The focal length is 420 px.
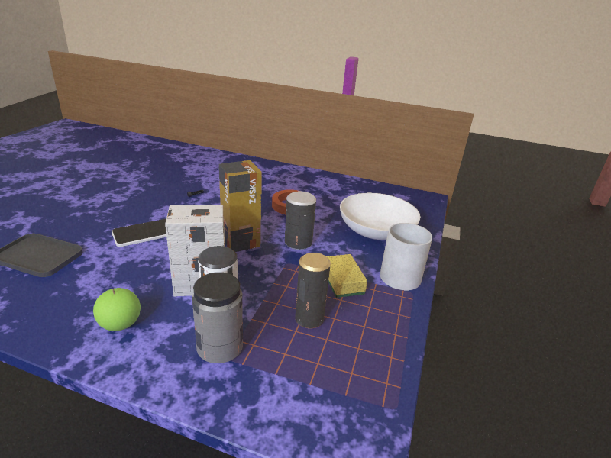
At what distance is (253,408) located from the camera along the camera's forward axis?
0.612 metres

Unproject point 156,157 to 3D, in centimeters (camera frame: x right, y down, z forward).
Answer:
(-49.1, -23.6, 139.6)

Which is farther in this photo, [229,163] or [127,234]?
[127,234]

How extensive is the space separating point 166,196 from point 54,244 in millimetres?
316

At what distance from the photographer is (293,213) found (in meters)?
0.929

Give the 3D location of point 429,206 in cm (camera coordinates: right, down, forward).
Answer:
(35.8, -6.5, 121.9)

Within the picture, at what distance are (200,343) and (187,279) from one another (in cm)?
16.8

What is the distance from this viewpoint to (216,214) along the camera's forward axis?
76.8 centimetres

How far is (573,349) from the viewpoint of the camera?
1918 mm

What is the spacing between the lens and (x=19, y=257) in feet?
2.878

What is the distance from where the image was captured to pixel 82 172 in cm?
126.1

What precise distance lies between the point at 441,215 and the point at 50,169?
1155 mm

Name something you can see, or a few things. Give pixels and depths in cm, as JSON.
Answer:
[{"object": "bowl", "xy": [376, 214], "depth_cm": 113.3}, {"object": "can", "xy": [311, 289], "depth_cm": 70.9}, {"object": "jar", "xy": [218, 317], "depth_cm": 62.1}]

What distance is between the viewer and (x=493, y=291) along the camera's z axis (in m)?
2.252

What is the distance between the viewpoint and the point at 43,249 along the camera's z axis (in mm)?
906

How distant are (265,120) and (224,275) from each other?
84.6 centimetres

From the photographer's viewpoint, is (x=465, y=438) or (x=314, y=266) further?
(x=465, y=438)

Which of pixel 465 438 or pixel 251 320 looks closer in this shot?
pixel 251 320
